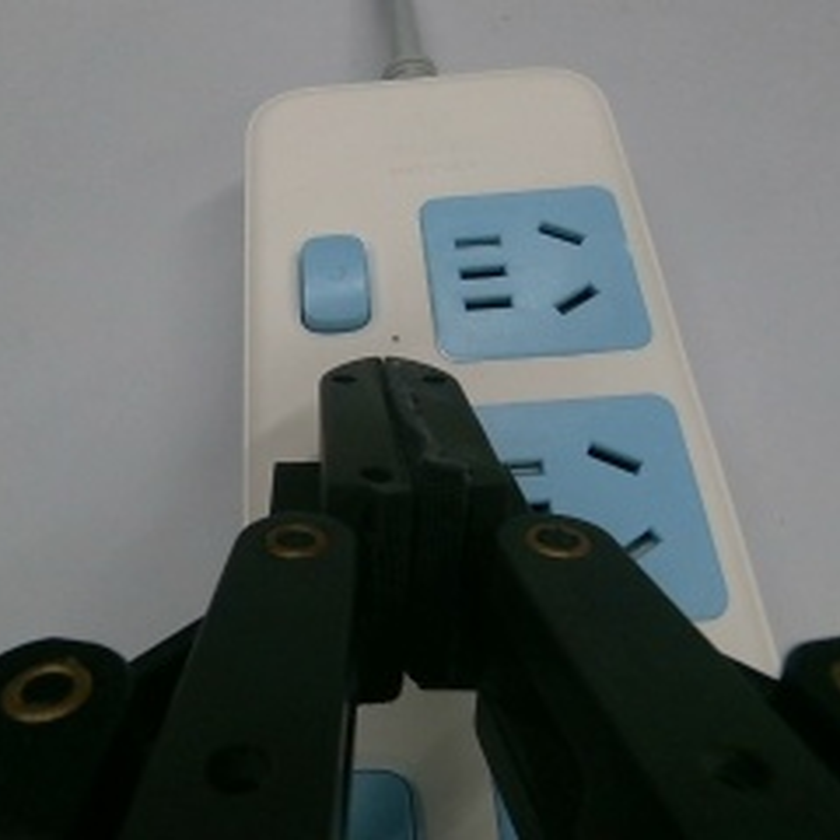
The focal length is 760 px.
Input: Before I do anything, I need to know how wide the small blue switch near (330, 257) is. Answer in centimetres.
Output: 1 centimetre
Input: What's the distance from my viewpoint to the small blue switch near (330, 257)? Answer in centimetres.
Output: 13 centimetres
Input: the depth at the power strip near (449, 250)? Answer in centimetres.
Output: 13 centimetres
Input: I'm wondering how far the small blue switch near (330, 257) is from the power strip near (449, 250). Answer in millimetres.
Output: 20 millimetres
